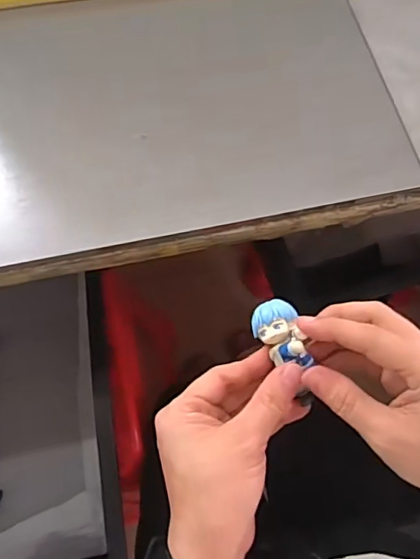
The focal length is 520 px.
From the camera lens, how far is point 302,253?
70.9 cm

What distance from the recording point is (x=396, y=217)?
2.175 feet

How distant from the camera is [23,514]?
22.89 inches

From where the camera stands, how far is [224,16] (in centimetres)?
46.2

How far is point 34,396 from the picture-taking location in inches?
24.66

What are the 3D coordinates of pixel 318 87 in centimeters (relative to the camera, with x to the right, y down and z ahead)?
(9.4, -16.6, 42.8)

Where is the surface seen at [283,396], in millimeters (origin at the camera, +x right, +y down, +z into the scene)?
(43, 65, 294)

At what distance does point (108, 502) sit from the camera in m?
0.50

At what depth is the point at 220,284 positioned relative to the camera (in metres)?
1.14

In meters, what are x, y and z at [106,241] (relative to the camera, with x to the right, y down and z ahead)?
(-0.076, -0.030, 0.390)

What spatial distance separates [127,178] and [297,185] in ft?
0.44

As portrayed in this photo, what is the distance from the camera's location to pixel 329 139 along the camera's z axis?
411 millimetres

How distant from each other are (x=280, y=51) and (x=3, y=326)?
0.45m

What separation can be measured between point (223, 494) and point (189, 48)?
0.36m

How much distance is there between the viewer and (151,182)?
404 mm
